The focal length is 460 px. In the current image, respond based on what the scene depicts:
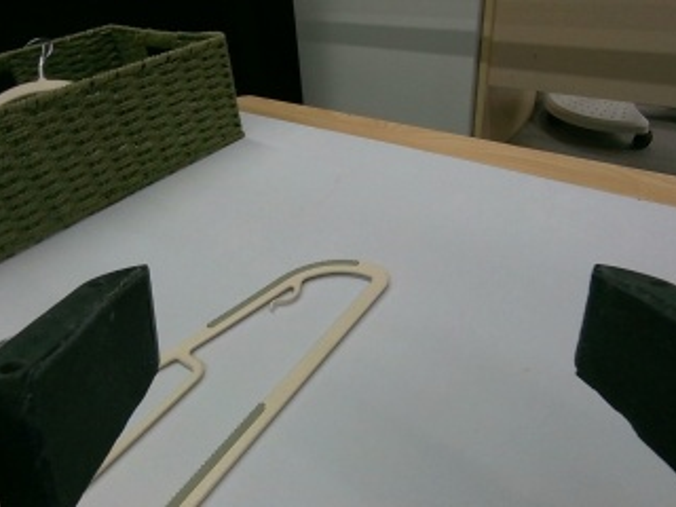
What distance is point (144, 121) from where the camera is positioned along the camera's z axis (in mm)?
462

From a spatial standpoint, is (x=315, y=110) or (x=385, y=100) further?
(x=385, y=100)

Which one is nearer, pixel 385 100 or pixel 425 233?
pixel 425 233

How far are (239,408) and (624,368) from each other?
0.216 m

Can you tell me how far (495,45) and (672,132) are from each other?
2.855ft

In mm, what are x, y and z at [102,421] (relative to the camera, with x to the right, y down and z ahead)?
(-38, 27, 72)

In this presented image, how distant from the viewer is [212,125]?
0.528m

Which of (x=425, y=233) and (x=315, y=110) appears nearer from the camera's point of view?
(x=425, y=233)

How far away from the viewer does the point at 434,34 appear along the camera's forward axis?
1.422 m

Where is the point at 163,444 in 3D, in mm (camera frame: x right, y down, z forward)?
(-95, 104, 246)

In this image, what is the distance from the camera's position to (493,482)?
0.709 feet

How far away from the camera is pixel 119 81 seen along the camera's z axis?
0.429 meters

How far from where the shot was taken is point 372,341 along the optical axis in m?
0.291

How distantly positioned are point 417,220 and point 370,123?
266 millimetres

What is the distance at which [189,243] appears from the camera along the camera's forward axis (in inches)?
15.59

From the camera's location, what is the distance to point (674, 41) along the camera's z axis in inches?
44.65

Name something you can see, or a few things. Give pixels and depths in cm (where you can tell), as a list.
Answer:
- basket (36, 159): 39.5 cm
- hanger (324, 345)

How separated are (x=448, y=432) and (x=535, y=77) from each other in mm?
1382
